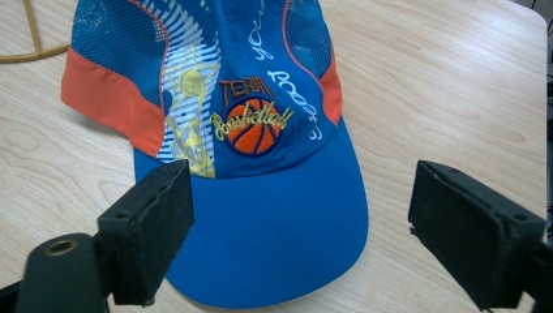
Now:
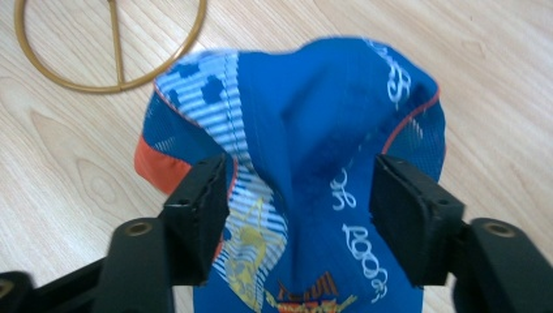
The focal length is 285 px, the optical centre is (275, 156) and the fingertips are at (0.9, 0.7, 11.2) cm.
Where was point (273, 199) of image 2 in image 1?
[203, 38]
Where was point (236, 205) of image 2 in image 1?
[173, 61]
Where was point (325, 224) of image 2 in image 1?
[251, 64]
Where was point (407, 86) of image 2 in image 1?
out of view
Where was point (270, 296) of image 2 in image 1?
[217, 119]
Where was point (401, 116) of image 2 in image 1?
out of view
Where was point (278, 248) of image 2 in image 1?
[215, 72]
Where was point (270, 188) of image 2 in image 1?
[199, 30]
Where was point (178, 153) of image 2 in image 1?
[110, 62]
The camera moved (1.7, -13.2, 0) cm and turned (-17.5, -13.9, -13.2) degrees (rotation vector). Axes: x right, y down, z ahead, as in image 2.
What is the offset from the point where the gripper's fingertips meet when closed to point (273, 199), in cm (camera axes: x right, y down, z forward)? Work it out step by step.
Same point in image 1: (203, 38)
Lens distortion: small
With the camera's turn undone = (203, 38) rotated by (17.5, 13.9, 13.2) degrees = (311, -87)
Shift in y = -87 − 199 = -286 px
Pixels from centre = -87 − 156 = -243 px
Depth = (focal length × move down − pixels from centre × move ahead) / shift = (285 × (-13.2) − (-243) × 0) / (-286) = (-3762 − 0) / (-286) = -3762 / (-286) = 13.2 cm
Right of the camera = (x − centre x) × depth / focal length = (273 − 275) × 13.2 / 285 = -0.1 cm
Down from the camera = (y − centre y) × depth / focal length = (199 − 156) × 13.2 / 285 = 2.0 cm
From the fingertips = (right, down, depth) − fingertips = (-0.1, 2.0, 13.2) − (0.9, 0.7, 11.2) = (-1.0, 1.3, 2.0) cm
Between the fingers? no
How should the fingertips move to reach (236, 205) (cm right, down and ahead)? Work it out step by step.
Same point in image 1: (173, 61)
Lens distortion: small
With the camera's turn undone = (173, 61) rotated by (17.5, 13.9, 13.2) degrees = (273, -59)
Shift in y = -59 − 205 = -264 px
Pixels from centre = -59 − 156 = -215 px
Depth = (focal length × move down − pixels from centre × move ahead) / shift = (285 × (-13.2) − (-215) × 0) / (-264) = (-3762 − 0) / (-264) = -3762 / (-264) = 14.2 cm
Right of the camera = (x − centre x) × depth / focal length = (236 − 275) × 14.2 / 285 = -1.9 cm
Down from the camera = (y − centre y) × depth / focal length = (205 − 156) × 14.2 / 285 = 2.4 cm
From the fingertips = (right, down, depth) − fingertips = (-1.9, 2.4, 14.2) − (0.9, 0.7, 11.2) = (-2.8, 1.7, 3.0) cm
Between the fingers? no
